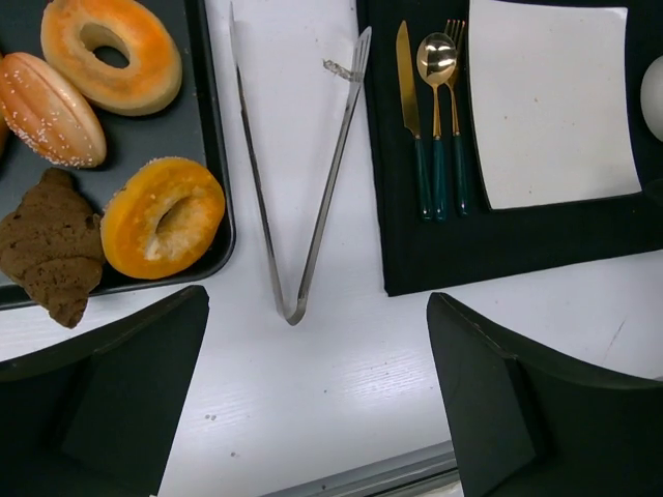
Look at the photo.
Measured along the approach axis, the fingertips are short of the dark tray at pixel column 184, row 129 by 8.4 in.
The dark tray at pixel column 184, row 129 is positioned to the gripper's left.
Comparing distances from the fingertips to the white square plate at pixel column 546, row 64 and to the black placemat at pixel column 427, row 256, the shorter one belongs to the black placemat.
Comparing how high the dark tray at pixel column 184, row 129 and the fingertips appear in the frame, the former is higher.
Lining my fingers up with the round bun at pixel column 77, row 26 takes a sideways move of 6.9 in to the left.
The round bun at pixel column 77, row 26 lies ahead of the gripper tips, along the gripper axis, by 8.7 in.
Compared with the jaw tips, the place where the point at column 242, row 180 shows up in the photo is higher.
